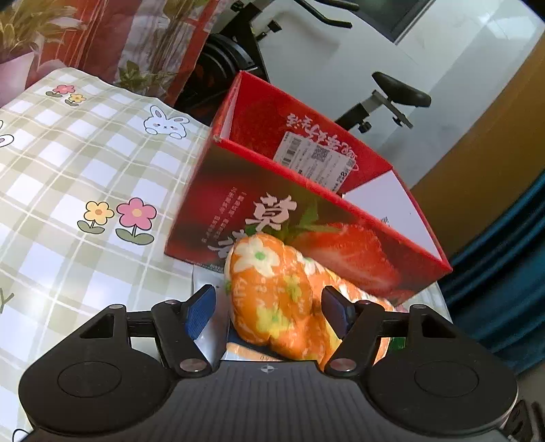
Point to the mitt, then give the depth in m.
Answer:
(272, 299), 0.140 m

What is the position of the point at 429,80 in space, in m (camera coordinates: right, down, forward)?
(0.779, -0.729, 0.890)

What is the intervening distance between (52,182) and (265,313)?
24.4 cm

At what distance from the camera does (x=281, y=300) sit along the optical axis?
14.3 cm

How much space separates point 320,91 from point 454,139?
672mm

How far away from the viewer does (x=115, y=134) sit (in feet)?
0.899

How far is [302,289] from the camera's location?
0.154 m

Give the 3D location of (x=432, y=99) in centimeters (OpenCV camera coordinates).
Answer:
(76.0, -60.8, 88.2)

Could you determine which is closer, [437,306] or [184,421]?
[184,421]

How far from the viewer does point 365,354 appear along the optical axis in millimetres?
63

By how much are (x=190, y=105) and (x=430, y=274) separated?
105.9 cm

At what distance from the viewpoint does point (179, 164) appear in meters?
0.306

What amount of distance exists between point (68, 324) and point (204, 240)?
13.3 centimetres

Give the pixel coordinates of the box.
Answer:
(306, 211)

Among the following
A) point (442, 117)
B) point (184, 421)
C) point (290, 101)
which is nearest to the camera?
point (184, 421)

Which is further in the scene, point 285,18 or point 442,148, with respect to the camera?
point 285,18

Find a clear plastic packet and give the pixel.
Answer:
(204,282)

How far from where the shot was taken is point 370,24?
855 mm

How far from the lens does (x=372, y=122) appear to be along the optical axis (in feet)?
3.652

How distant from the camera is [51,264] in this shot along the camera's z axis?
149 mm
